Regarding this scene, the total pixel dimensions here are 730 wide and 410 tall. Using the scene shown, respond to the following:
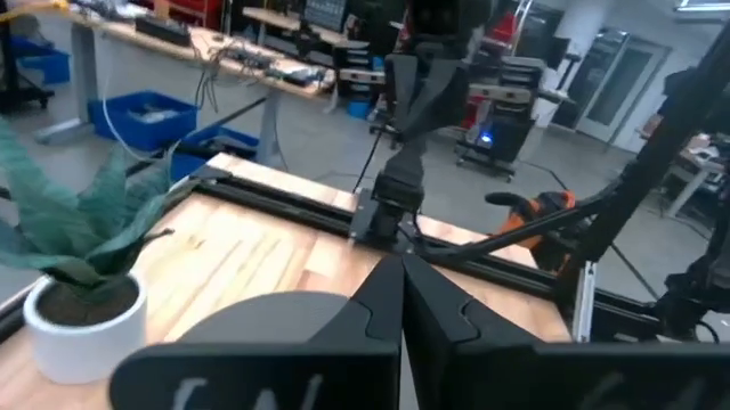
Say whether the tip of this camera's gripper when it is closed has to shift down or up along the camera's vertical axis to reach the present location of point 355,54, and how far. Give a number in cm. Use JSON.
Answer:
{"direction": "up", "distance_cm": 16.1}

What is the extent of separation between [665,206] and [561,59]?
2438 mm

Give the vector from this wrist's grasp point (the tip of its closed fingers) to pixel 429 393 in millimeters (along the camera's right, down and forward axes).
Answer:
(2, 18, -35)

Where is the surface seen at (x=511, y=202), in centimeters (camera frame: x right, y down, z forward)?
(92.2, -4.1, 236.9)

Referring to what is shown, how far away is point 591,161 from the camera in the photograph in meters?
4.96

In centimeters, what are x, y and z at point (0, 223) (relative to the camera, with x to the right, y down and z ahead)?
(-28.2, 1.2, 28.1)

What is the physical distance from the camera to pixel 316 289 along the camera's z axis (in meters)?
0.56

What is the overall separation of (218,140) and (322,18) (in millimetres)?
2528

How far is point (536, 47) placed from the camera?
3.86 m

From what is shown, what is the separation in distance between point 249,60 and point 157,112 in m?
1.11

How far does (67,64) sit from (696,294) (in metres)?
3.96

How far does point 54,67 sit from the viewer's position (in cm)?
279.7

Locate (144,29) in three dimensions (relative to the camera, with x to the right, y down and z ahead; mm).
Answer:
(-1129, -907, 1845)

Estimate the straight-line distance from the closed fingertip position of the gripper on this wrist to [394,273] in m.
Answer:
0.02

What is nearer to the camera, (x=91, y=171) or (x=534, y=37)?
(x=91, y=171)

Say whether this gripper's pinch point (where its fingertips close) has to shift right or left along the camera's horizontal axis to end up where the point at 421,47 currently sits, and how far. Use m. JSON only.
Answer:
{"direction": "right", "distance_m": 0.036}

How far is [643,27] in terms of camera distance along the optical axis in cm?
408.7

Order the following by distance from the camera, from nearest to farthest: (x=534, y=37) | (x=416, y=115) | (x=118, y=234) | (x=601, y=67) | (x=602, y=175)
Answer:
1. (x=416, y=115)
2. (x=118, y=234)
3. (x=534, y=37)
4. (x=601, y=67)
5. (x=602, y=175)

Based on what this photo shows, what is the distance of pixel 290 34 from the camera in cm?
404.0

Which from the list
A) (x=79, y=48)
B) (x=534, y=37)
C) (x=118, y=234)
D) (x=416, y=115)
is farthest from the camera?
(x=534, y=37)

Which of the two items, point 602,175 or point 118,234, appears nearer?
point 118,234

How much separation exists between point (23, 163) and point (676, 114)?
78.0 centimetres

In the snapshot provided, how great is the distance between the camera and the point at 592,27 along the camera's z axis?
414.5 cm

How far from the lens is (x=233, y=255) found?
57.3 centimetres

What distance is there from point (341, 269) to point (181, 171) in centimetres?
191.8

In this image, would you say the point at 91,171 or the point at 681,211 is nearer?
the point at 91,171

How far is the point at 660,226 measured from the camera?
4061 mm
